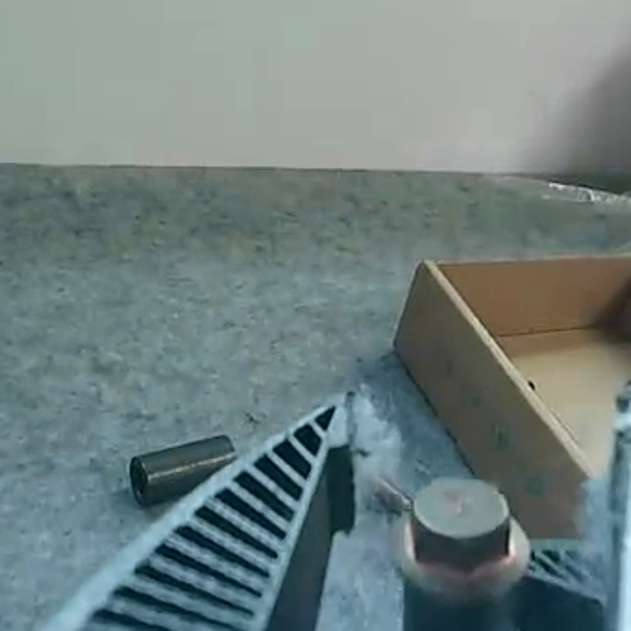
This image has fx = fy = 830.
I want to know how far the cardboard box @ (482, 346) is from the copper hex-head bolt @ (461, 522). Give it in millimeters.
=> My estimate is 216 mm.
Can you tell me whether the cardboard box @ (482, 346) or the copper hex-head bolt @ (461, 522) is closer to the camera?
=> The copper hex-head bolt is nearer.
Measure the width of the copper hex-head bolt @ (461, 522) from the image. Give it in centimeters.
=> 1.5 cm
